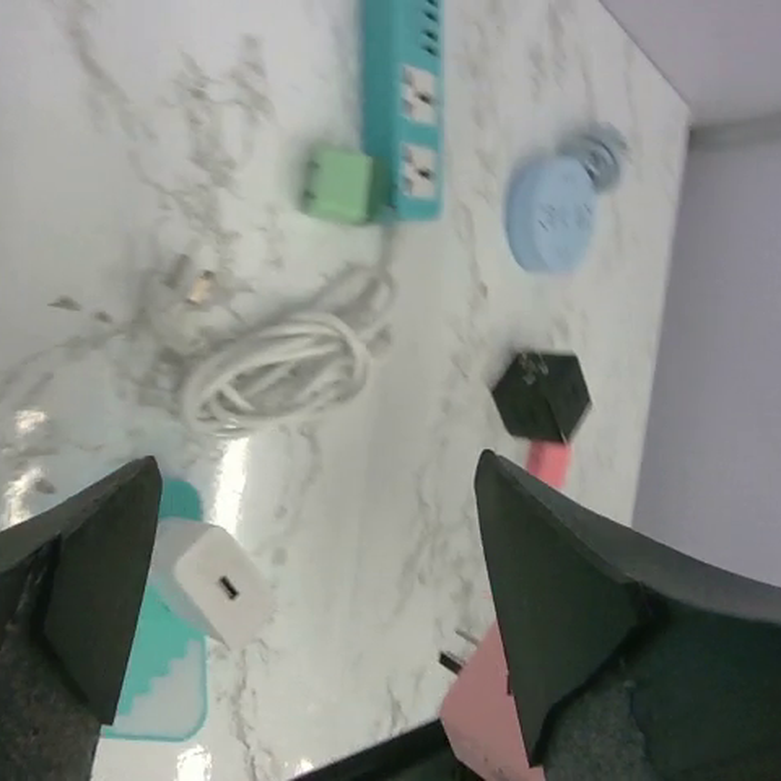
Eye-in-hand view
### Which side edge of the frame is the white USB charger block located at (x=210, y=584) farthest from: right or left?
right

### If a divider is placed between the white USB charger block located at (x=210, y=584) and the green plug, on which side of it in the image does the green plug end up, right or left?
right

